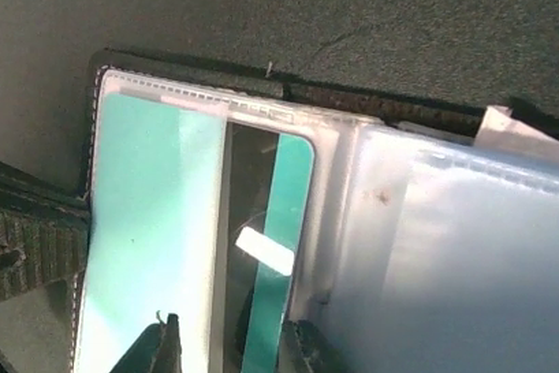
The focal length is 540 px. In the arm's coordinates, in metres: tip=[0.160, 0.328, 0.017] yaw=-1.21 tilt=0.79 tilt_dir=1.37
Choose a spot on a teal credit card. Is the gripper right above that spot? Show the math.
Teal credit card: pixel (198, 193)
Spot straight below the gripper: (240, 346)
Error right in the picture ≈ -0.010 m
Error up in the picture ≈ 0.027 m
Picture right, in the arm's axes = (cos(yaw), sin(yaw)) = (cos(-1.21), sin(-1.21)) = (0.353, -0.936)
Picture up, in the arm's axes = (-sin(yaw), cos(yaw)) = (0.936, 0.353)
Move = error right × picture right + error up × picture up = -0.010 × (0.353, -0.936) + 0.027 × (0.936, 0.353) = (0.022, 0.019) m
Goal = tip + move = (0.160, 0.328) + (0.022, 0.019) = (0.182, 0.347) m
Distance to move = √(0.022² + 0.019²) = 0.029 m
Lined up (within 0.02 m)? 0.029 ≥ 0.02, so no
